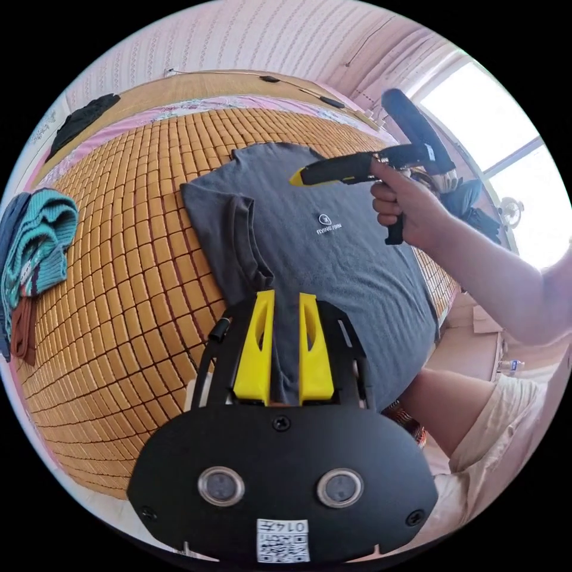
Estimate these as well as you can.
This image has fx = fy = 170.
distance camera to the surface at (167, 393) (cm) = 16
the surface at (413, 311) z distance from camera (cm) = 33
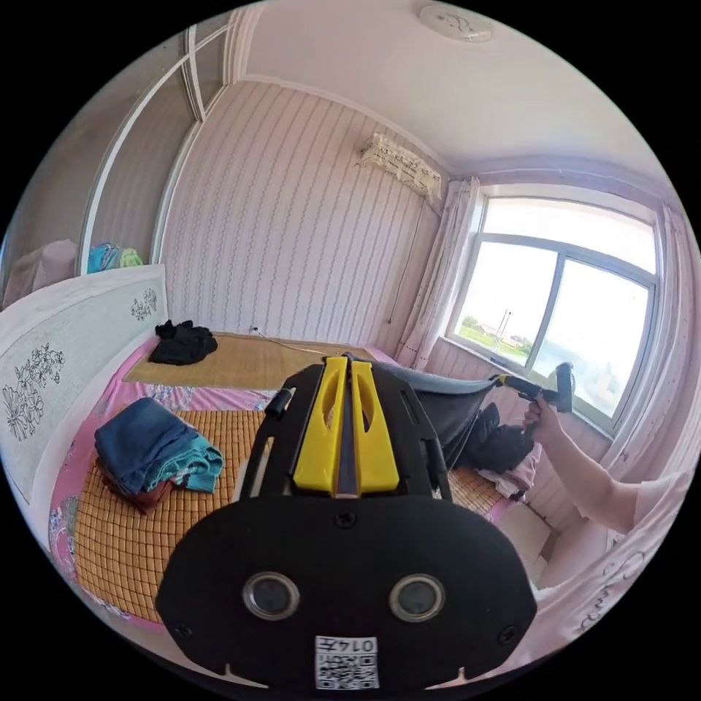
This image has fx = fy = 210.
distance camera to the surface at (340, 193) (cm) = 151
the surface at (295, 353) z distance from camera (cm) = 170
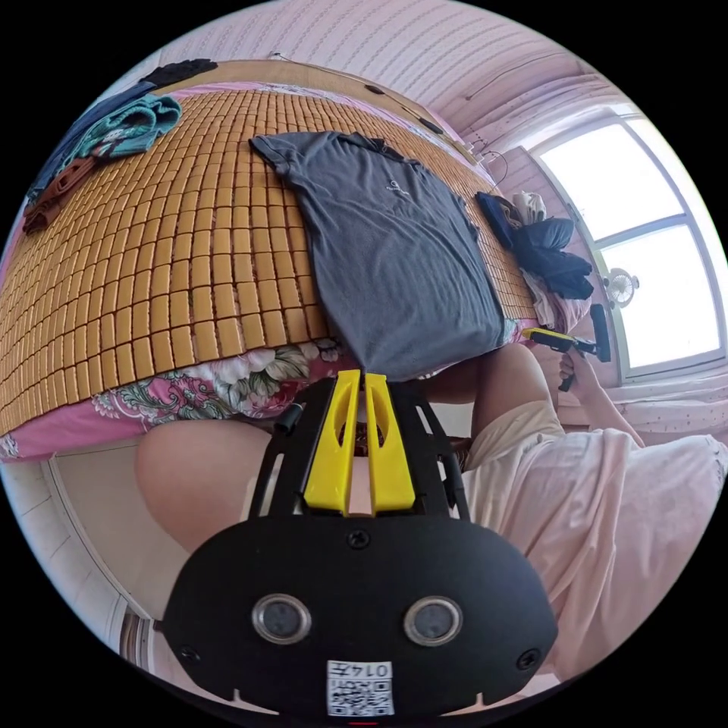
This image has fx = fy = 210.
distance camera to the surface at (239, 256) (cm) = 20
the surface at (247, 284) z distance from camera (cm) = 20
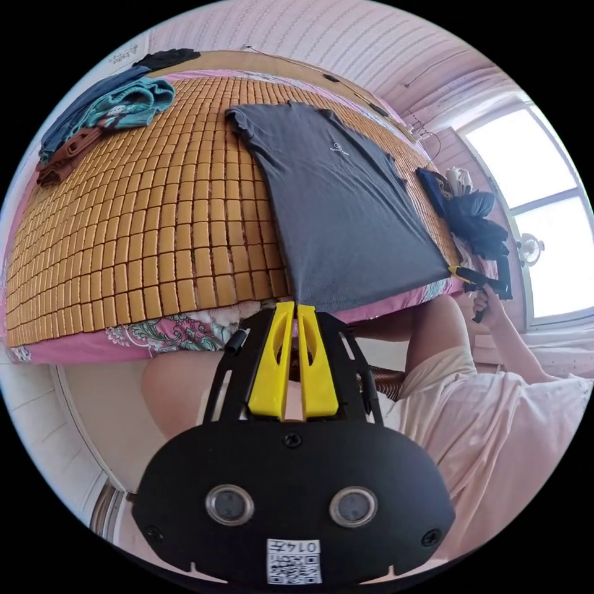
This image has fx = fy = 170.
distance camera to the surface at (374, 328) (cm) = 63
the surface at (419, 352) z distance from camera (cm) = 40
